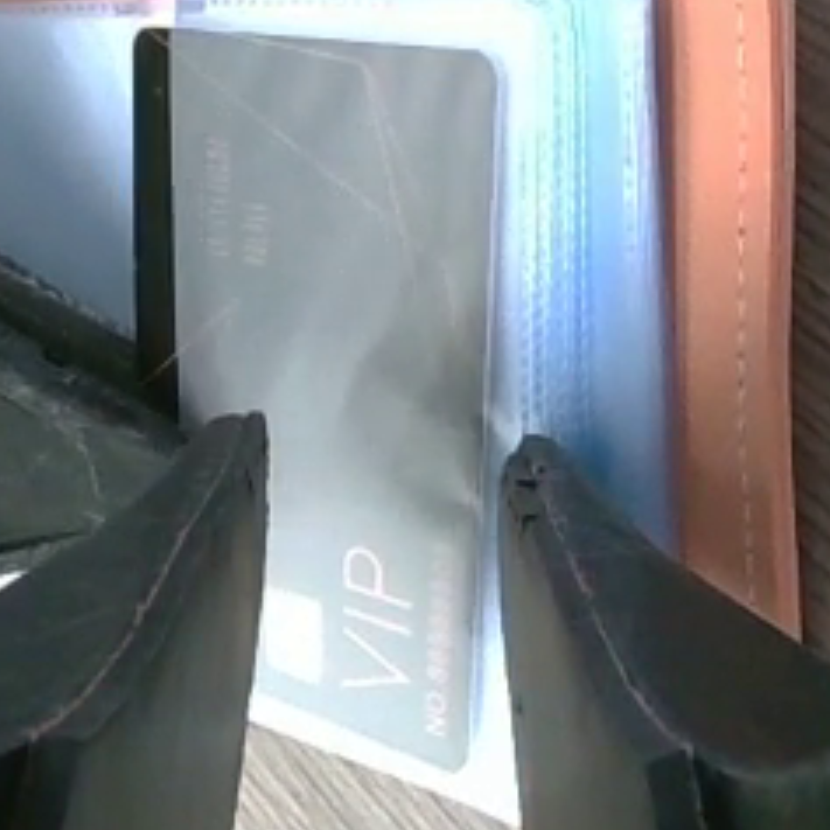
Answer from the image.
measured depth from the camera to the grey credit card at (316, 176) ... 16 centimeters
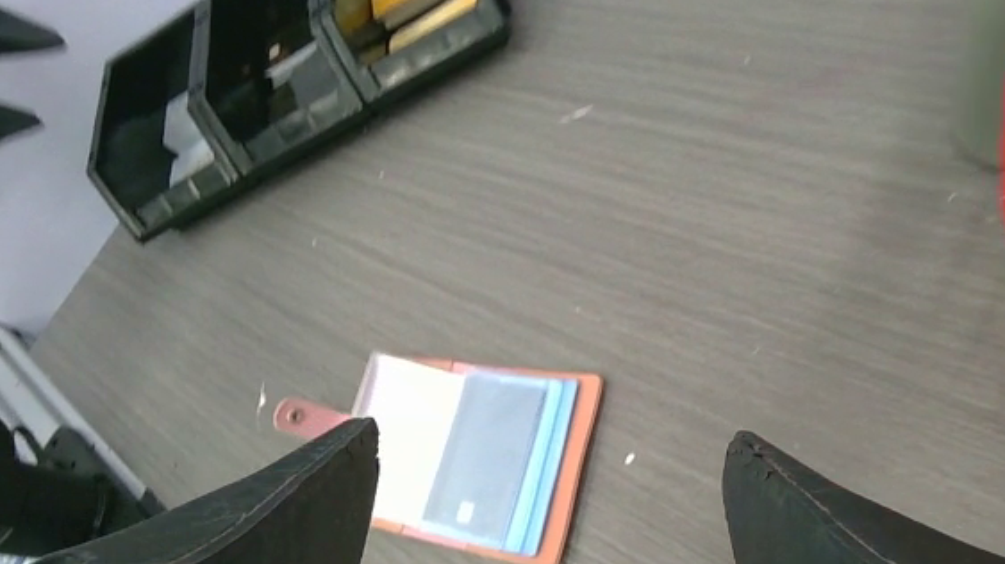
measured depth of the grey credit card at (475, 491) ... 38 centimeters
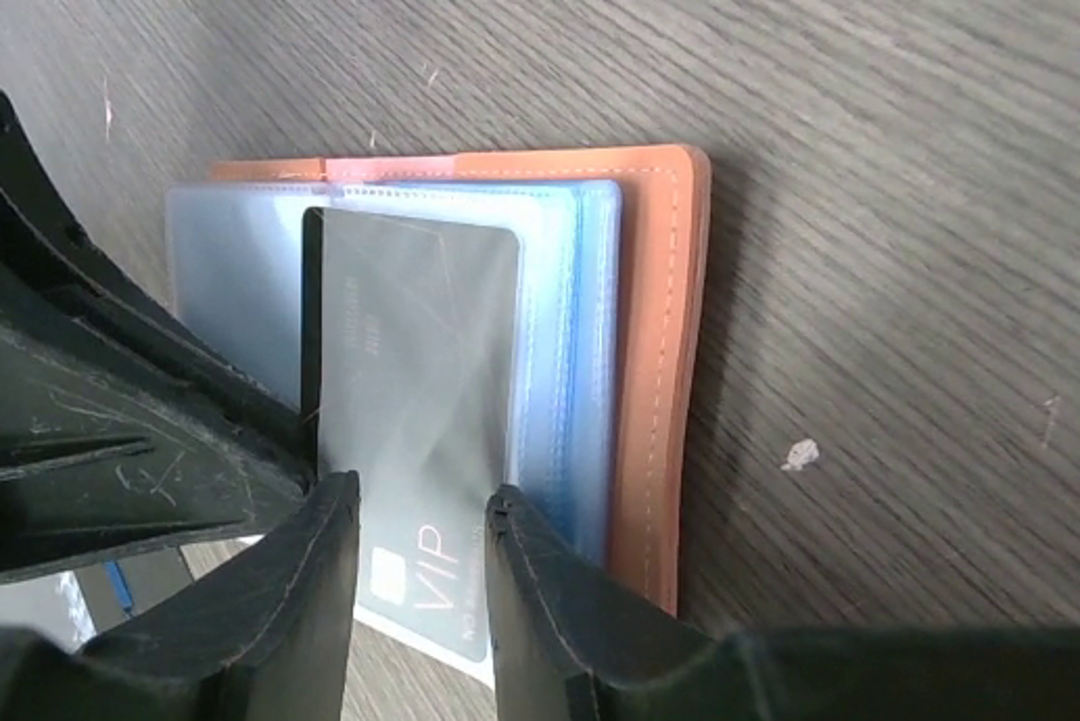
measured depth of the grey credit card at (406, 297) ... 16 centimeters
